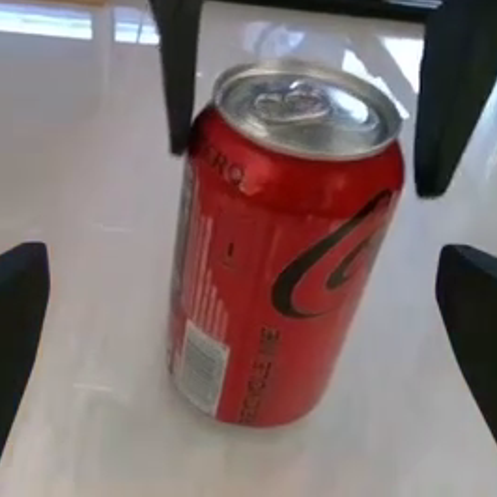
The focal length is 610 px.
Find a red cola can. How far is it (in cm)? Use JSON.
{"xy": [294, 178], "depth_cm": 15.6}
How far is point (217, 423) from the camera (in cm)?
22.5
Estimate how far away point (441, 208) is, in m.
0.343
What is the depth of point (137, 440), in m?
0.218
